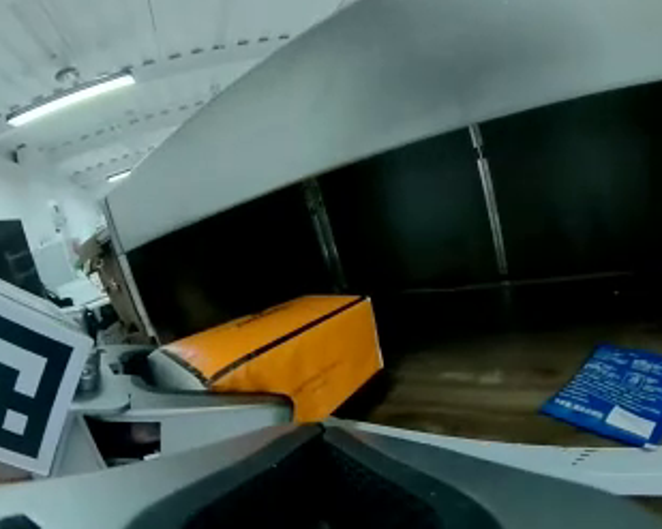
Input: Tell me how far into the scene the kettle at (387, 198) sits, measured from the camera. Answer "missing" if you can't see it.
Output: missing
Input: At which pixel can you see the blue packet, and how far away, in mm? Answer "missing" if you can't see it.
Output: (622, 390), 202 mm
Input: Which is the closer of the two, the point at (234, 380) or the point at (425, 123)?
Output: the point at (425, 123)
